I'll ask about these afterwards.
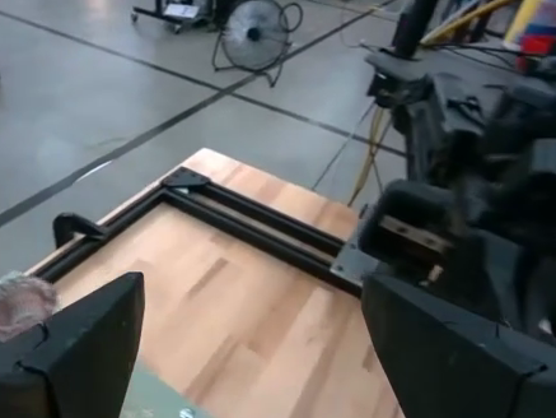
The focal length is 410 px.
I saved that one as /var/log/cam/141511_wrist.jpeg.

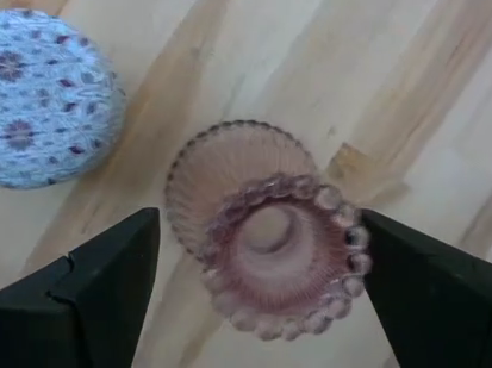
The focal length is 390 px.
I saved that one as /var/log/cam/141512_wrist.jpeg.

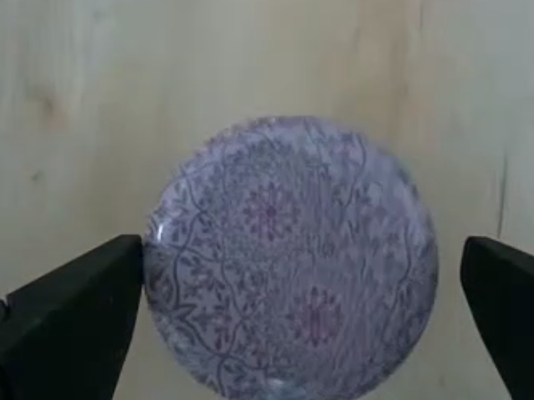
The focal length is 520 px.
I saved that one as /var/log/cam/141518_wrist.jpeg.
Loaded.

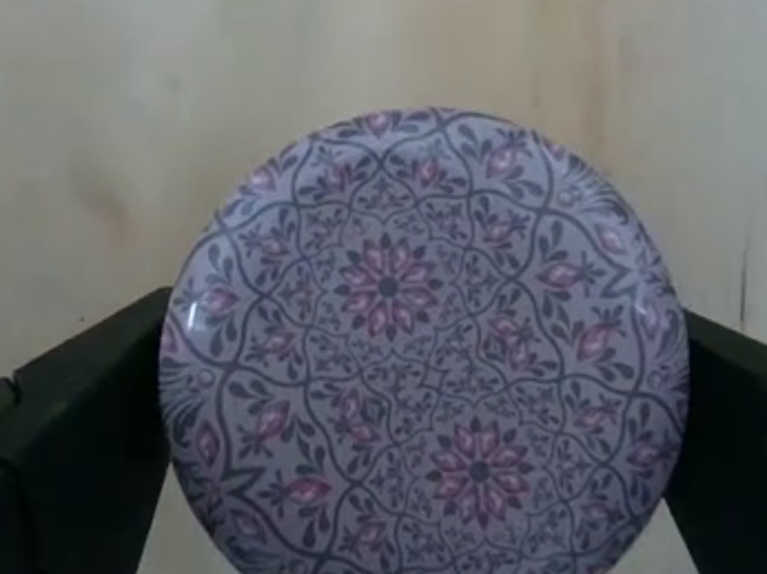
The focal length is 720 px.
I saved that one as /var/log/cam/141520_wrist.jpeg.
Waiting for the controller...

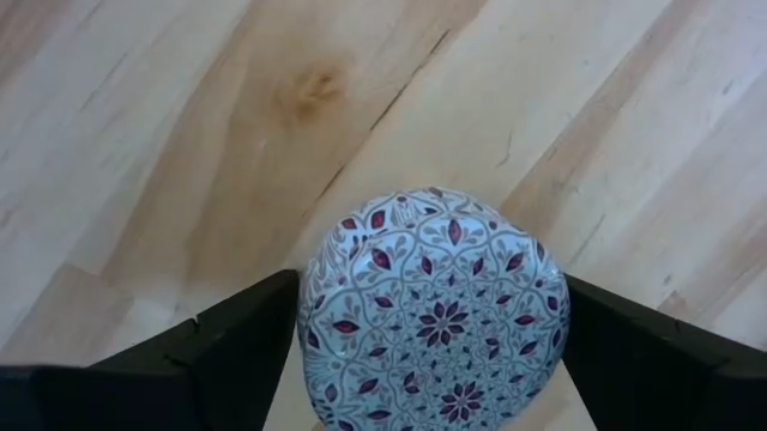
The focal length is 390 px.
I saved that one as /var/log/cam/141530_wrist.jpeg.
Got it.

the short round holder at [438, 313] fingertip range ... 3 centimeters
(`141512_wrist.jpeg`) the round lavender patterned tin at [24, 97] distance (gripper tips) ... 9 centimeters
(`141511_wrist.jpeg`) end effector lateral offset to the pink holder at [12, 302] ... left 13 centimeters
